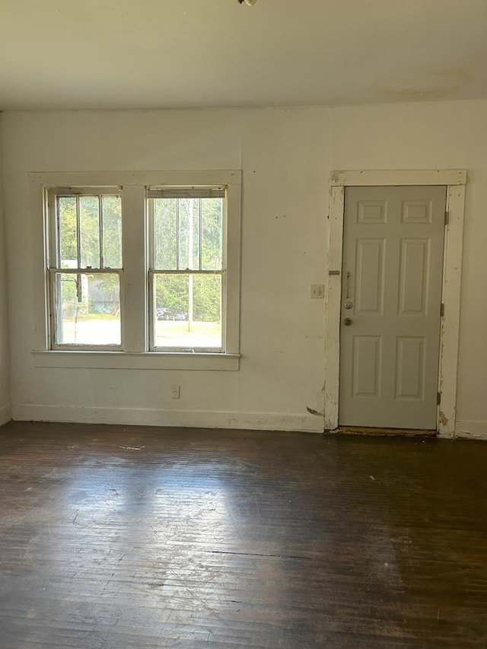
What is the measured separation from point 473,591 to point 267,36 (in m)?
2.93

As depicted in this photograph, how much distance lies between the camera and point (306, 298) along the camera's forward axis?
352 cm

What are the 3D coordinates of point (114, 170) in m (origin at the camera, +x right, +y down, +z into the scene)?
(-1.09, -1.31, 3.54)

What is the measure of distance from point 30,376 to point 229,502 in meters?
2.35

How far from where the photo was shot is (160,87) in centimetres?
304

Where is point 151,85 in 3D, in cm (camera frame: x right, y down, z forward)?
(-67, -172, 302)

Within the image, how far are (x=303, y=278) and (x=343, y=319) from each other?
47 cm

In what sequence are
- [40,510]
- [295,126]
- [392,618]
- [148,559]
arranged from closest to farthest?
[392,618] → [148,559] → [40,510] → [295,126]

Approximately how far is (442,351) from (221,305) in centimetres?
187

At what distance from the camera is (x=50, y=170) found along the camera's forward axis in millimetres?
3596

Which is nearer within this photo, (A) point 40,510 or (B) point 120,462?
(A) point 40,510

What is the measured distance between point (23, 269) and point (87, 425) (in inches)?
58.6

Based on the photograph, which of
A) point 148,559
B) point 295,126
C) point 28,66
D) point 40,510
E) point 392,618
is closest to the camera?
point 392,618

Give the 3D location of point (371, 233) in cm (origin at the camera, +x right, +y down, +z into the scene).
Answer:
(104, -73, 340)

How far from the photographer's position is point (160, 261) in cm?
364

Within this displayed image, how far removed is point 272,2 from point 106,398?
3.12m

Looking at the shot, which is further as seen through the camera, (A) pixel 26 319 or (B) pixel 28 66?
(A) pixel 26 319

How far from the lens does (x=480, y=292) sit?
335 centimetres

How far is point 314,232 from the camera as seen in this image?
346 cm

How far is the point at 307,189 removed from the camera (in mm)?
3430

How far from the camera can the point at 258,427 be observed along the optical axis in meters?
3.62

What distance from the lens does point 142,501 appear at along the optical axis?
2.43m

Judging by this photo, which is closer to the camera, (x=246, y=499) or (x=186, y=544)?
(x=186, y=544)
